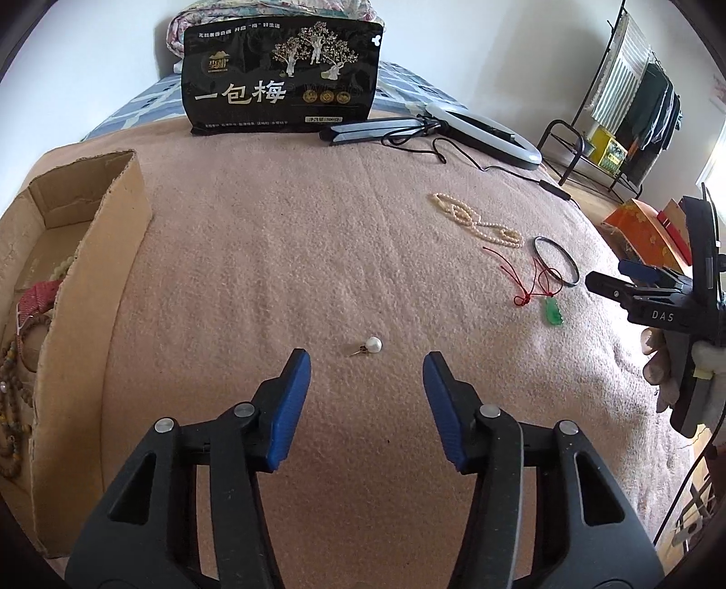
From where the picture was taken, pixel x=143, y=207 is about 16 cm away.
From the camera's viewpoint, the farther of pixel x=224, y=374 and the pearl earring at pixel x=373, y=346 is the pearl earring at pixel x=373, y=346.
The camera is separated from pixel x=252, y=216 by 20 cm.
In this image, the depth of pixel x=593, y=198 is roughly 151 cm.
